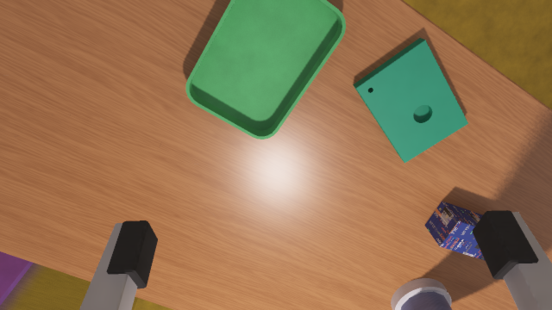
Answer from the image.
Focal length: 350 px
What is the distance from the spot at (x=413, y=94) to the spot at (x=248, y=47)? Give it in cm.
About 19 centimetres.
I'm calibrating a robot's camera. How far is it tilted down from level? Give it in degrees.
About 63°.
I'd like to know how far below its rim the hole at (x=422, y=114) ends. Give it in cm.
About 1 centimetre.
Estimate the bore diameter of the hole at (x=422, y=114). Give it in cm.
About 2 centimetres.
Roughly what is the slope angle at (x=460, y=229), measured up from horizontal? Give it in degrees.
About 1°.
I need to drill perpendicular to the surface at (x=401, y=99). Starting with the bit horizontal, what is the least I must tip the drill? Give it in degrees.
About 90°.
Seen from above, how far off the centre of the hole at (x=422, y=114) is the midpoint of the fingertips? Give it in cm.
About 19 centimetres.
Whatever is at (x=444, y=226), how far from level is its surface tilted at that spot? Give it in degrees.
About 90°.
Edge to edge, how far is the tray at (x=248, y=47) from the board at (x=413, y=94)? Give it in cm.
About 5 centimetres.
